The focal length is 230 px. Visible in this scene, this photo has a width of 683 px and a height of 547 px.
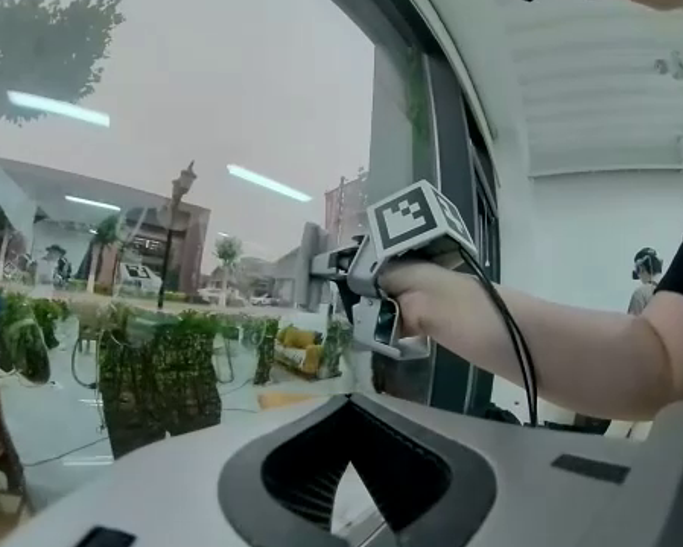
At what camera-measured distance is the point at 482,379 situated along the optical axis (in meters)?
1.239

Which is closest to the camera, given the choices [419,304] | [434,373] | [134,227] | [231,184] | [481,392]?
[419,304]

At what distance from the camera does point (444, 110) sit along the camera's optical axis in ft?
2.672

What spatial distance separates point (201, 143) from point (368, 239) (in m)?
0.379

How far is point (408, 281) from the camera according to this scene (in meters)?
0.206

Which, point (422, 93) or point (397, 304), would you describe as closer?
point (397, 304)

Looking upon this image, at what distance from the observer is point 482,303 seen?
17.8 cm

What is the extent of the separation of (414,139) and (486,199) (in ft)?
1.994

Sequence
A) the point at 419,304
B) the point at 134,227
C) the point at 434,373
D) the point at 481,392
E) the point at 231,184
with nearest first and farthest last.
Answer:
the point at 419,304 → the point at 134,227 → the point at 231,184 → the point at 434,373 → the point at 481,392

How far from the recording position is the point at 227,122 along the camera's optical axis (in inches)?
15.48

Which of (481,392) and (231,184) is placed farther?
(481,392)

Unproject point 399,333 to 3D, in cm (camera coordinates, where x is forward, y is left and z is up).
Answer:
(21.6, -5.7, -5.9)

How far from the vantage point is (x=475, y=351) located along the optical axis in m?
0.178

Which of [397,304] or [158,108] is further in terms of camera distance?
[158,108]

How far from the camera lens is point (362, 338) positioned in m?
0.227

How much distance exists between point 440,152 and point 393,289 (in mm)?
833

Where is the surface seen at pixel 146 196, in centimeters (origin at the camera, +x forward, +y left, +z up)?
(30.4, 31.9, 13.1)

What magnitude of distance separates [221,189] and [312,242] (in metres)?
0.236

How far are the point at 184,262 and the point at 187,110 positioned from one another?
0.293 meters

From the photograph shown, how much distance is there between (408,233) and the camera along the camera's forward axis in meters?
0.200

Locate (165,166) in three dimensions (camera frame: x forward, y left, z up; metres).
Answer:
(0.322, 0.302, 0.189)

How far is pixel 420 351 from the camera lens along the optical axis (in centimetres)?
22.3

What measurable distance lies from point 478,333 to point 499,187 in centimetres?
174.2
